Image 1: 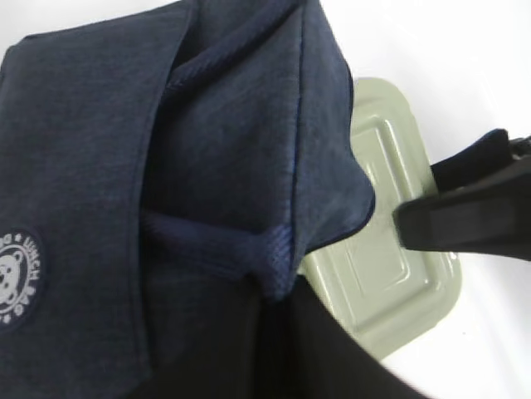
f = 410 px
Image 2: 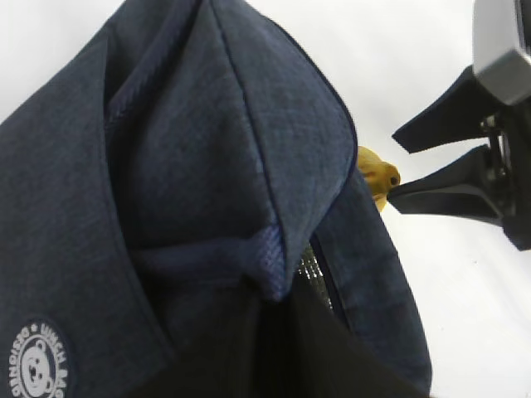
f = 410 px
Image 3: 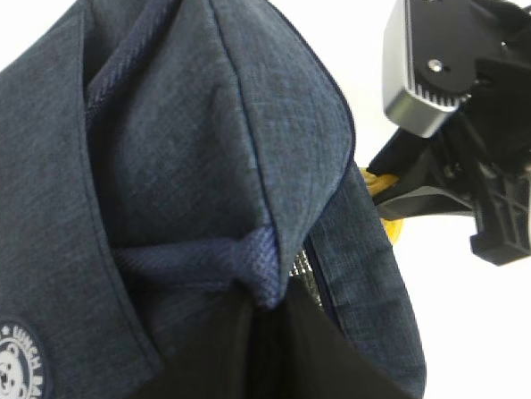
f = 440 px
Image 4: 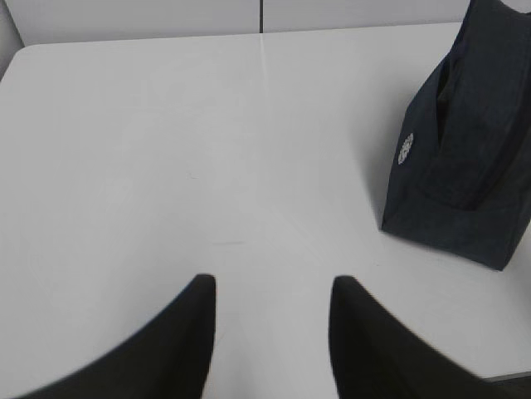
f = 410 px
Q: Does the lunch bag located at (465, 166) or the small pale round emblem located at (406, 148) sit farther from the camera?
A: small pale round emblem
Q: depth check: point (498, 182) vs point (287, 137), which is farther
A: point (287, 137)
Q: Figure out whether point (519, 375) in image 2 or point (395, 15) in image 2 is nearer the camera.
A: point (519, 375) in image 2
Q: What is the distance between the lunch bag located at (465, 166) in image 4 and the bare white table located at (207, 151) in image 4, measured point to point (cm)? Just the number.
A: 29.3
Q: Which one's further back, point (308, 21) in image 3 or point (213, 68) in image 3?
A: point (308, 21) in image 3
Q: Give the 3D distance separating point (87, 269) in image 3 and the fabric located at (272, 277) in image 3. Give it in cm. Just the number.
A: 6.0
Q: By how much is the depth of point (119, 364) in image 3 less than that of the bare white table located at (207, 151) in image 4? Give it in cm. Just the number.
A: 37.5
